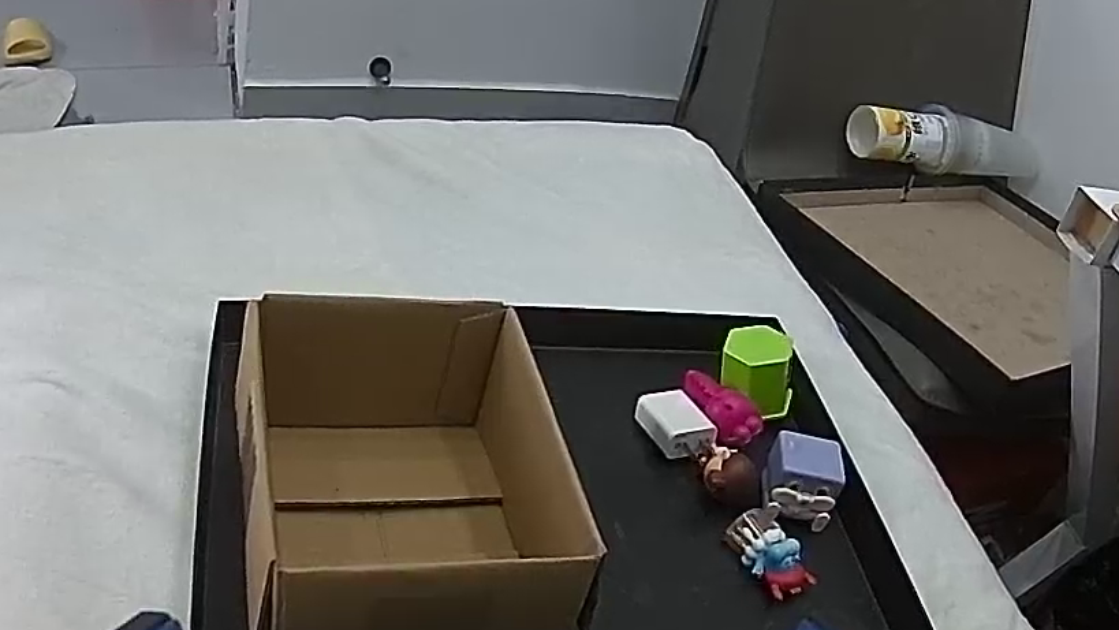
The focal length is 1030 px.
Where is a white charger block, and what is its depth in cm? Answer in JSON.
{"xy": [675, 421], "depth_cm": 65.7}
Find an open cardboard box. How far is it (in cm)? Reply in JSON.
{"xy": [416, 489], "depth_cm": 59.6}
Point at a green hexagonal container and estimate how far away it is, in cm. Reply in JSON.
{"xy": [757, 371], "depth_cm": 67.2}
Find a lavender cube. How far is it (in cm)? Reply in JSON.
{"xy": [805, 473], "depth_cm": 61.3}
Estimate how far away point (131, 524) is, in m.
0.550
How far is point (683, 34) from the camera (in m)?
1.993
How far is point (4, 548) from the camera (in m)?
0.519
